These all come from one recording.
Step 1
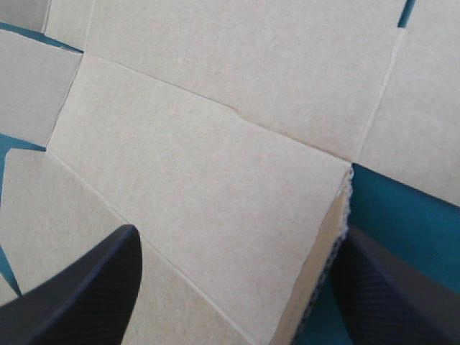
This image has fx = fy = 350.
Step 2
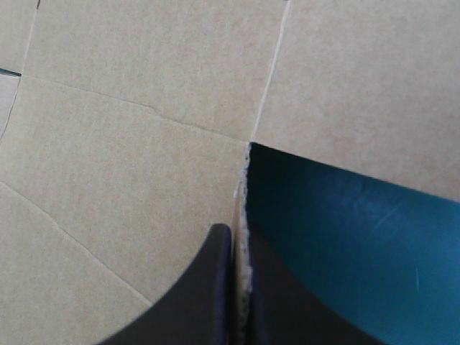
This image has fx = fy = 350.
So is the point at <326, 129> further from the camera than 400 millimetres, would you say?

No

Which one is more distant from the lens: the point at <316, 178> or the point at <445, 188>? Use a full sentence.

Depth comparison of the point at <316, 178> and the point at <445, 188>: the farther is the point at <316, 178>.

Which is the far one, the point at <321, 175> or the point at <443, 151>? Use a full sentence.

In this photo, of the point at <321, 175> and the point at <443, 151>, the more distant one is the point at <321, 175>.

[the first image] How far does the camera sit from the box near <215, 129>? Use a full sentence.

The z-distance from the camera to the box near <215, 129> is 227 millimetres.

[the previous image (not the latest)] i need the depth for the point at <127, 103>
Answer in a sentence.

The distance between the camera and the point at <127, 103> comes out to 288 millimetres.

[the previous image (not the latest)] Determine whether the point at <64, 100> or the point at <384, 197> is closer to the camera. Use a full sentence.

Comparing the point at <64, 100> with the point at <384, 197>, the nearer to the camera is the point at <384, 197>.

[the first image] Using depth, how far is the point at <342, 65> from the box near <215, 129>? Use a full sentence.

Between the point at <342, 65> and the box near <215, 129>, the distance is 87 millimetres.

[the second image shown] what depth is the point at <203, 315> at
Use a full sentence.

Looking through the camera, the point at <203, 315> is about 69 millimetres away.

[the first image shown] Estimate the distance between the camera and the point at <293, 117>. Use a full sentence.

Seen from the camera, the point at <293, 117> lies at a depth of 192 millimetres.

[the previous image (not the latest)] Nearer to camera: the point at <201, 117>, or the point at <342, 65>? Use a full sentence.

From the camera's viewpoint, the closer of the point at <201, 117> and the point at <342, 65> is the point at <342, 65>.

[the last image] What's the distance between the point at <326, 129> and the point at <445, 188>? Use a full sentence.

Measured in 3D, the distance from the point at <326, 129> to the point at <445, 188> is 59 millimetres.

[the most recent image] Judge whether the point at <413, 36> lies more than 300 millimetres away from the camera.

No

